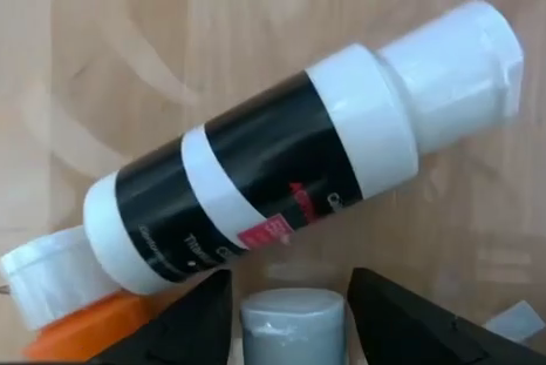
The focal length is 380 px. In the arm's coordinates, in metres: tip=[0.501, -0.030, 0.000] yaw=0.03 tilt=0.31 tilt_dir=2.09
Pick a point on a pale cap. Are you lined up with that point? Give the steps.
Pale cap: at (287, 335)
Spot straight below the gripper: (290, 281)
Gap right in the image: about 0.001 m
Gap up in the image: about -0.007 m
Image right, in the arm's axes = (cos(yaw), sin(yaw)) = (cos(0.03), sin(0.03)) = (1.000, 0.030)
Image up, in the arm's axes = (-sin(yaw), cos(yaw)) = (-0.030, 1.000)
Move = gap right * image right + gap up * image up = 0.001 * (1.000, 0.030) + (-0.007) * (-0.030, 1.000) = (0.001, -0.007) m
New position = tip + move = (0.501, -0.030) + (0.001, -0.007) = (0.502, -0.037) m
Distance to move = sqrt(0.001^2 + (-0.007)^2) = 0.007 m
Lined up (within 0.02 m)? 0.007 < 0.02, so yes
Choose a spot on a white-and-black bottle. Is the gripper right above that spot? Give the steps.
White-and-black bottle: at (264, 176)
Spot straight below the gripper: (290, 281)
Gap right in the image: about -0.003 m
Gap up in the image: about 0.029 m
Image right, in the arm's axes = (cos(yaw), sin(yaw)) = (cos(0.03), sin(0.03)) = (1.000, 0.030)
Image up, in the arm's axes = (-sin(yaw), cos(yaw)) = (-0.030, 1.000)
Move = gap right * image right + gap up * image up = -0.003 * (1.000, 0.030) + 0.029 * (-0.030, 1.000) = (-0.004, 0.029) m
New position = tip + move = (0.501, -0.030) + (-0.004, 0.029) = (0.497, -0.001) m
Distance to move = sqrt((-0.004)^2 + 0.029^2) = 0.029 m
Lined up (within 0.02 m)? 0.029 >= 0.02, so no
